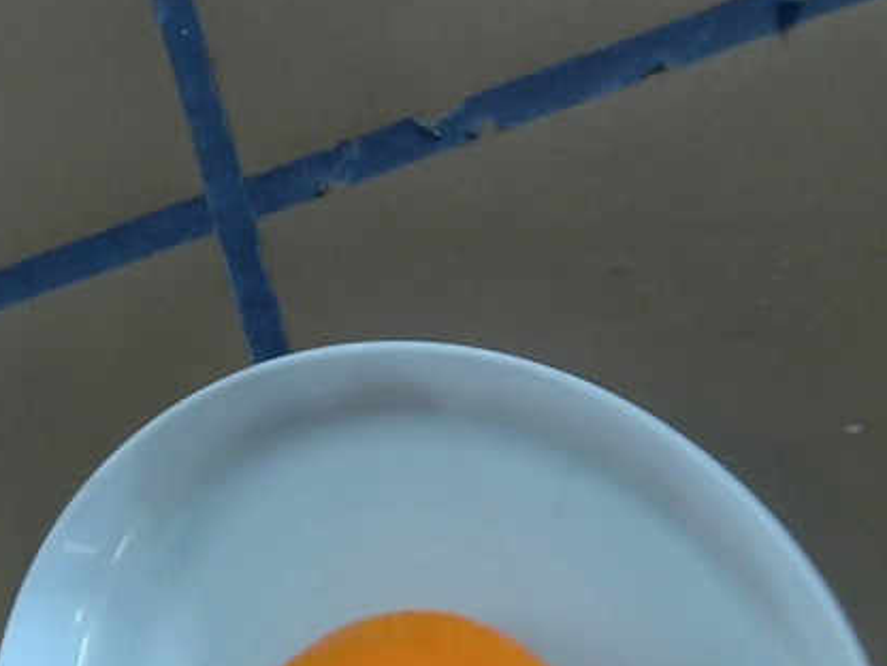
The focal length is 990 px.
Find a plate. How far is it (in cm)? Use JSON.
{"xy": [369, 470], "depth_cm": 21.7}
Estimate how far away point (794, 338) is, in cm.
19.8
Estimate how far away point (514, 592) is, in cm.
20.8
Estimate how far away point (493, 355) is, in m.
0.196
